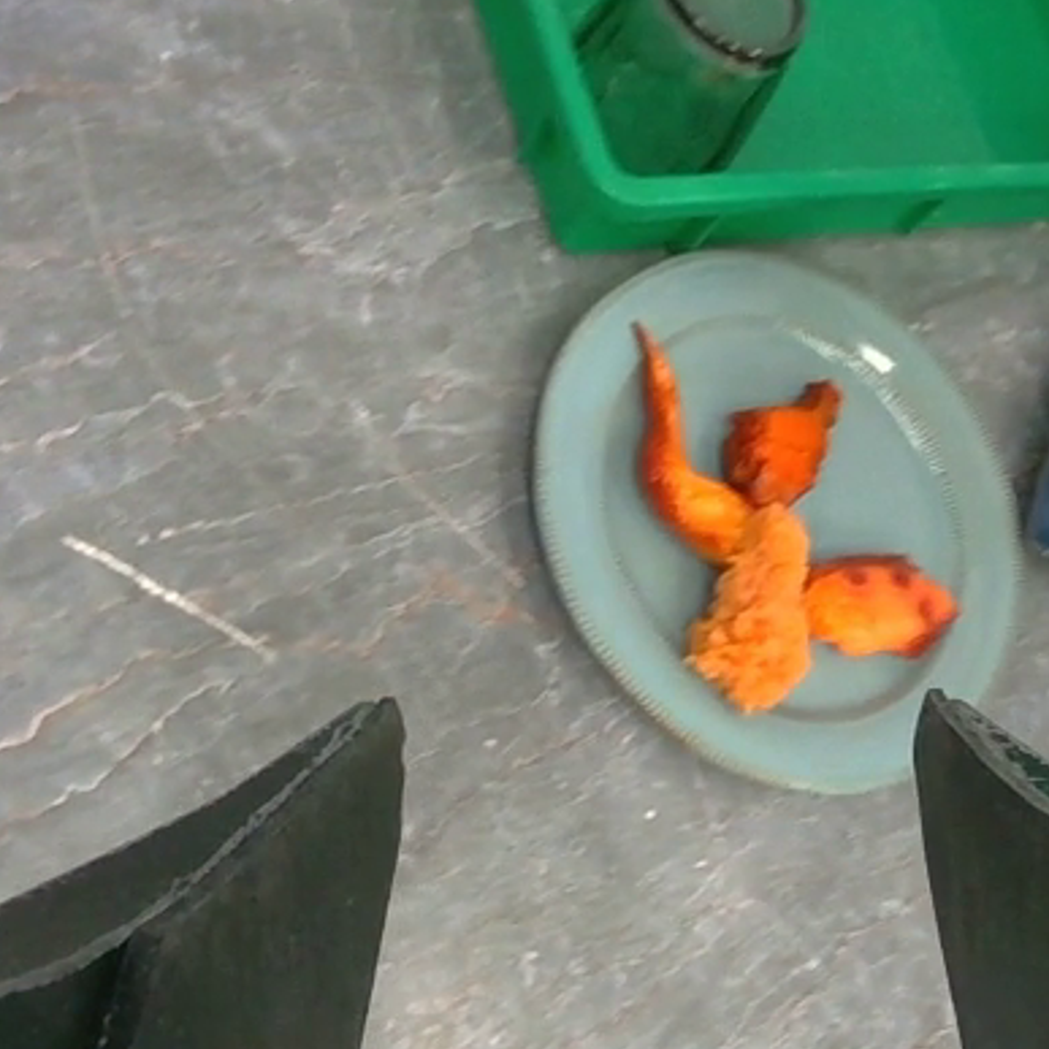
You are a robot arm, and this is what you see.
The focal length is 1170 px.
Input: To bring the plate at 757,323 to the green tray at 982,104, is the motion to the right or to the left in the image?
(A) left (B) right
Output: B
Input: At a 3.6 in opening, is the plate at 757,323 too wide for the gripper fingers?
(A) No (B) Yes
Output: B
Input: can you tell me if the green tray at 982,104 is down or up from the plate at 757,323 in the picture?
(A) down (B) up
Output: B
